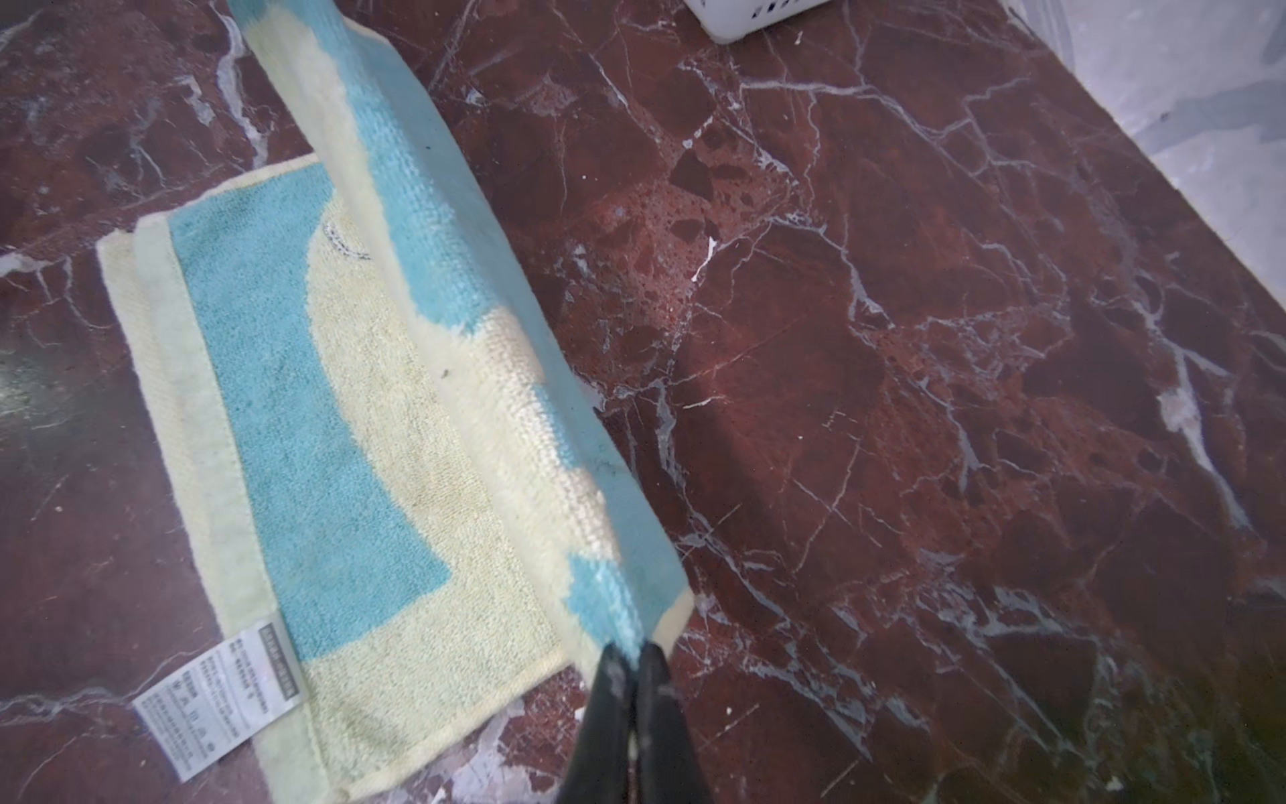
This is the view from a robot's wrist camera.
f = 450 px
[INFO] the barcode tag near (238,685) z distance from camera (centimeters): 16.2
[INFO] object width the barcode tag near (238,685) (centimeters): 3.3
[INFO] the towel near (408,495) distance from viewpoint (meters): 0.182
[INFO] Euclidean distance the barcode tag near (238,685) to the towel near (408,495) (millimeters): 81
